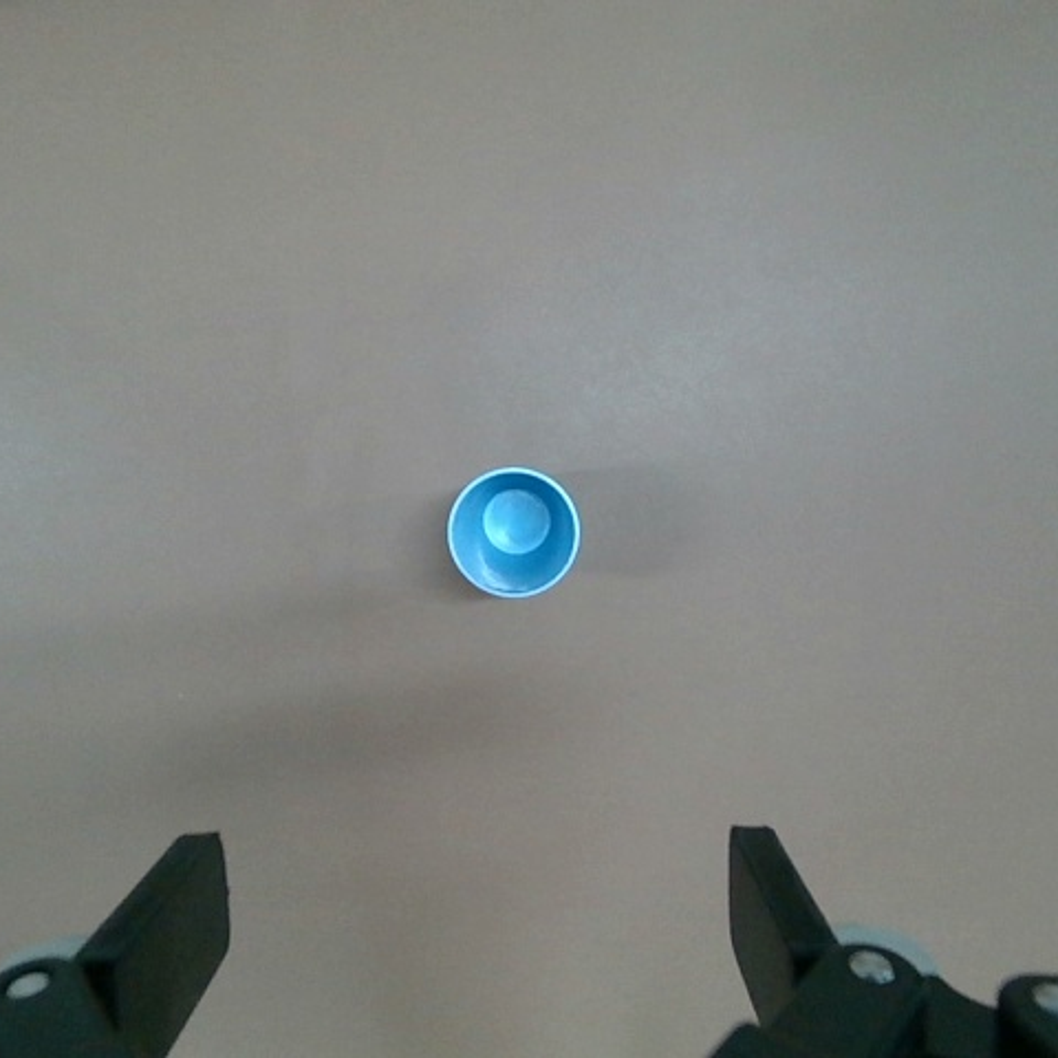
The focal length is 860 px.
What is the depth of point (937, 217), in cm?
59.0
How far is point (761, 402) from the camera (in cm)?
60.5
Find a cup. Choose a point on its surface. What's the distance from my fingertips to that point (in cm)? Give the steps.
Where the fingertips would meet: pixel (478, 843), depth: about 16.4 cm
Cup: pixel (514, 534), depth: about 61.3 cm
Forward = object depth - fingertip depth = 61.3 - 16.4 = 44.9 cm
Right of the fingertips: about -0.4 cm
Down from the fingertips: about -5.8 cm
Total distance = sqrt(forward^2 + right^2 + down^2) = sqrt(44.9^2 + (-0.4)^2 + (-5.8)^2) = 45.3 cm
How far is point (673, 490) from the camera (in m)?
0.612
